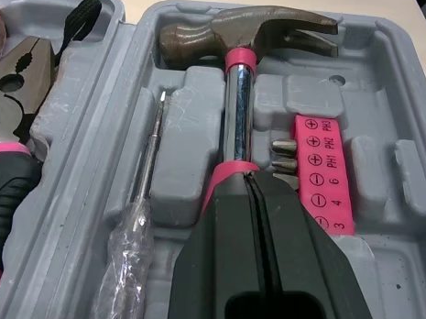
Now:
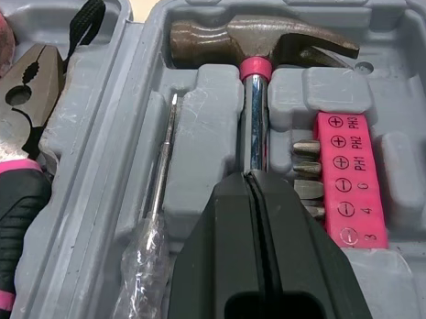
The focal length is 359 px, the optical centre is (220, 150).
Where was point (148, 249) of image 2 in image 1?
[135, 230]
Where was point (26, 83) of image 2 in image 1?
[18, 72]
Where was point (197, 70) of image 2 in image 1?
[185, 71]
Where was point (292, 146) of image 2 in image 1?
[271, 144]
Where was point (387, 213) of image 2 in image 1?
[354, 205]
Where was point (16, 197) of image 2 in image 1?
[7, 177]
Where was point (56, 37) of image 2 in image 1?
[48, 32]
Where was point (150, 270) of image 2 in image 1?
[137, 249]
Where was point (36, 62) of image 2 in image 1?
[29, 53]
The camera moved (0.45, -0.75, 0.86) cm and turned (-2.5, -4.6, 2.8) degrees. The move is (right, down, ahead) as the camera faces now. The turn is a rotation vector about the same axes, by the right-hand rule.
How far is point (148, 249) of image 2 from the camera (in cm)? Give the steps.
Match in image 1: (135, 230)
Lens distortion: small
Without the rotation = (135, 230) rotated by (2.5, 4.6, -2.8) degrees = (169, 216)
Disparity in y = 216 − 249 = -33 px
Pixels from centre = 216 − 150 = 66 px
Depth = (focal length × move down − pixels from centre × move ahead) / disparity = (359 × (-0.75) − 66 × 0.86) / (-33) = (-269.25 − 56.76) / (-33) = -326.01 / (-33) = 9.9 cm
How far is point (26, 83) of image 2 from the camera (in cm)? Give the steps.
Match in image 1: (18, 72)
Lens distortion: small
Without the rotation = (18, 72) rotated by (2.5, 4.6, -2.8) degrees = (49, 68)
Disparity in x = 49 − 26 = 23 px
Pixels from centre = 49 − 220 = -171 px
Depth = (focal length × move right − pixels from centre × move ahead) / disparity = (359 × 0.45 − (-171) × 0.86) / 23 = (161.55 − (-147.06)) / 23 = 308.61 / 23 = 13.4 cm
